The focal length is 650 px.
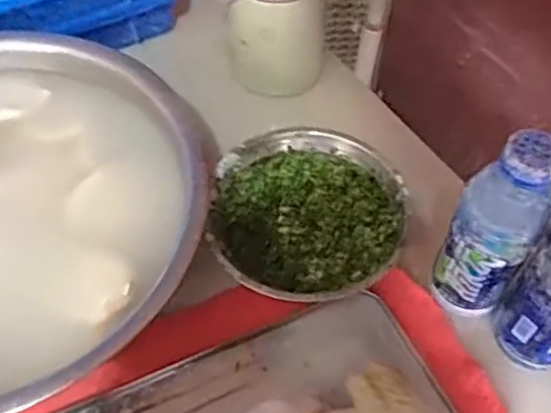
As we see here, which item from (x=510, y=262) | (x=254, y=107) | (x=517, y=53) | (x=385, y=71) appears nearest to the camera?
(x=510, y=262)

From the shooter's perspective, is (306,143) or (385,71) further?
(385,71)

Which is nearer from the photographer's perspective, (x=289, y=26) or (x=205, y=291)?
(x=205, y=291)

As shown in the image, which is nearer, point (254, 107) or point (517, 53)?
point (254, 107)

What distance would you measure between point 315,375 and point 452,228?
174 mm

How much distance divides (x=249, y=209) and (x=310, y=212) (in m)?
0.059

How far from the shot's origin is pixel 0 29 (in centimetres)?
69.8

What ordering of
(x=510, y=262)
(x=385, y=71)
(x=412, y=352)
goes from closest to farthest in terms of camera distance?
(x=510, y=262) → (x=412, y=352) → (x=385, y=71)

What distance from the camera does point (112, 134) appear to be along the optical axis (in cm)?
60.5

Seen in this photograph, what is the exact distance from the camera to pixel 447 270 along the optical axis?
1.877ft

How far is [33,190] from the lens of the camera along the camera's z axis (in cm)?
58.8

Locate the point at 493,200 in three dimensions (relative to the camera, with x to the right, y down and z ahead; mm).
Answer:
(163, -4, 482)

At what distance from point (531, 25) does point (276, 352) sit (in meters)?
0.939

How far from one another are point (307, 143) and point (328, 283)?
0.505ft

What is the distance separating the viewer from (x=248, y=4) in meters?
0.666

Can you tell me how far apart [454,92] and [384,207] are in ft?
2.879

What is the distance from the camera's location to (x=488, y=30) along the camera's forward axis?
4.298 feet

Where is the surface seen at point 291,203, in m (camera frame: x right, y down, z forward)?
(0.016, -0.003, 0.612)

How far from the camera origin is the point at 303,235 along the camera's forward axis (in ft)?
1.943

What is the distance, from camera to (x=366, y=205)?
0.621 meters

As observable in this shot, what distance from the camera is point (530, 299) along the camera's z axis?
19.92 inches

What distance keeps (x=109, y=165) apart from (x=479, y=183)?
1.050 ft

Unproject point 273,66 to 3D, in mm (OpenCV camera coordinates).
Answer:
(-2, -150, 703)
